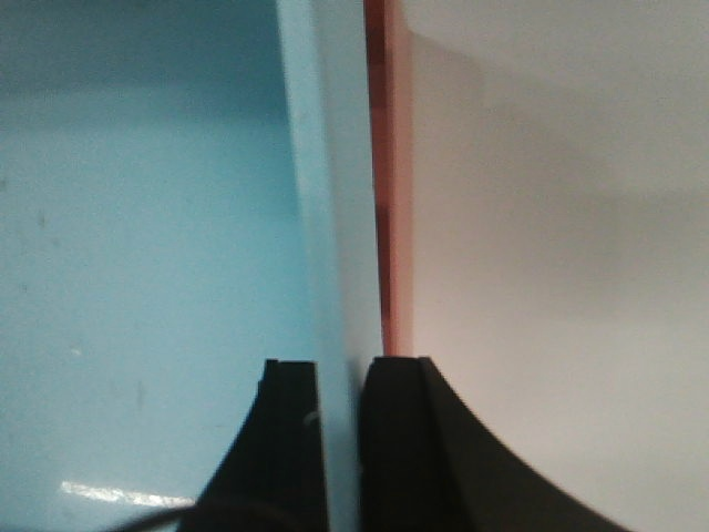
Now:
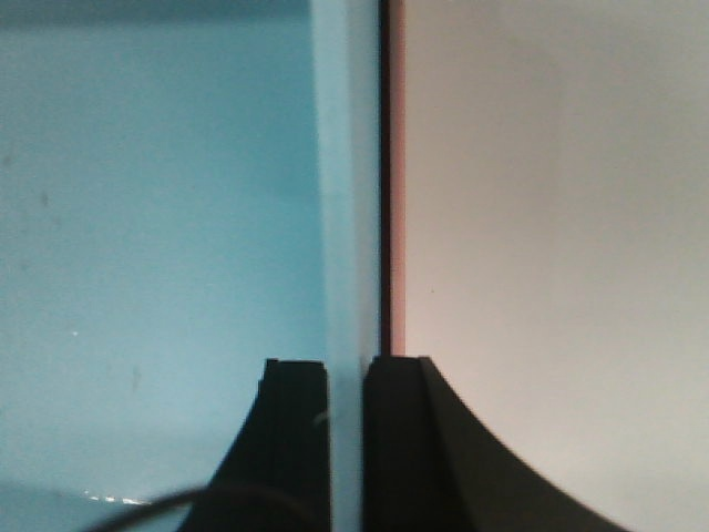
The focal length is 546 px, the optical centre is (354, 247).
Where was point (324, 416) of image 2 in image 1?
on the gripper
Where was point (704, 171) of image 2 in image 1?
[639, 219]
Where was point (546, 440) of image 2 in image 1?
[524, 428]
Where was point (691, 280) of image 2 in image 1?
[634, 303]
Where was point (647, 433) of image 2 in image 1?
[604, 425]
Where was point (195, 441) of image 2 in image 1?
hidden
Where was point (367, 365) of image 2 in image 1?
on the gripper
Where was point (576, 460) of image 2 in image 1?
[548, 445]
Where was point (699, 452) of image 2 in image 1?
[647, 442]
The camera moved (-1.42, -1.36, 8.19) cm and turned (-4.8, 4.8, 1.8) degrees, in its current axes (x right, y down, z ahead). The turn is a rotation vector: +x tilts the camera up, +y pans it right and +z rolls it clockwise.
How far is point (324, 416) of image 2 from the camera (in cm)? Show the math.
In image 1: it moves with the camera, so can't triangulate
Depth by eye ~ 8.8 cm
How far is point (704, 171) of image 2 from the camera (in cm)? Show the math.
In image 1: (639, 219)
Lens distortion: small
Corrected for the turn = (639, 219) rotated by (4.8, -4.8, -1.8) degrees = (583, 167)
Shift in x = 583 - 704 = -121 px
Pixels from centre = 583 - 354 = 229 px
Depth = (focal length * move right - pixels from centre * move ahead) / shift = (546 * (-1.42) - 229 * 8.19) / (-121) = (-775.32 - 1875.51) / (-121) = -2650.83 / (-121) = 21.9 cm
